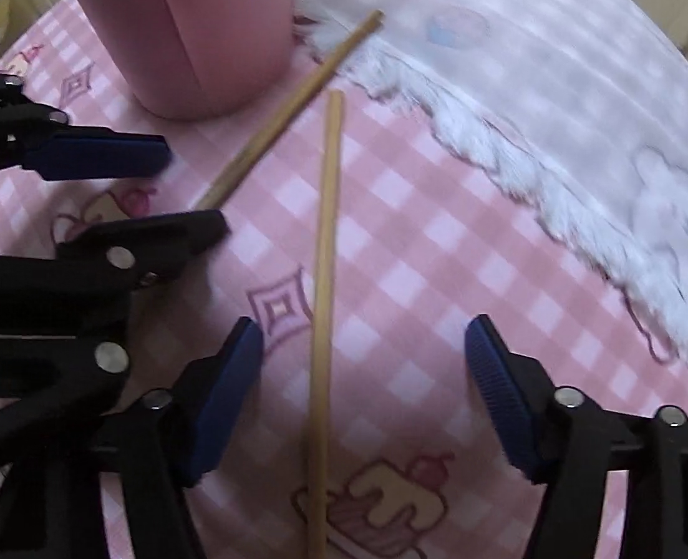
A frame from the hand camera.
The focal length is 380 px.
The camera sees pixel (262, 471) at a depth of 118mm.
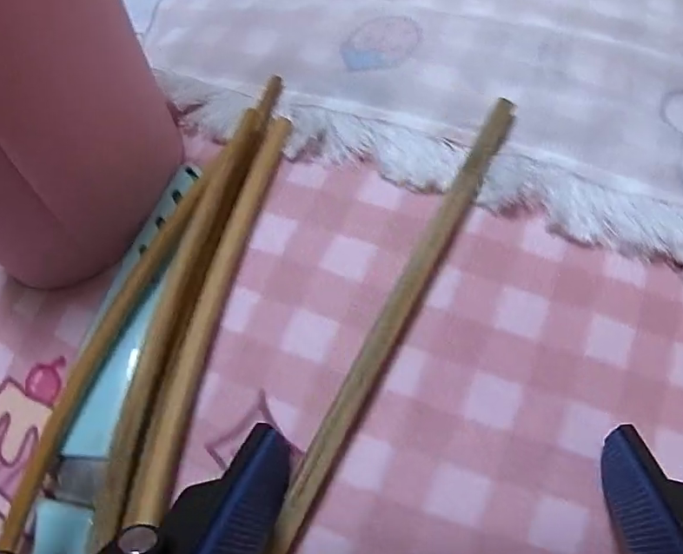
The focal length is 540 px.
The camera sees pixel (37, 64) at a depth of 105mm.
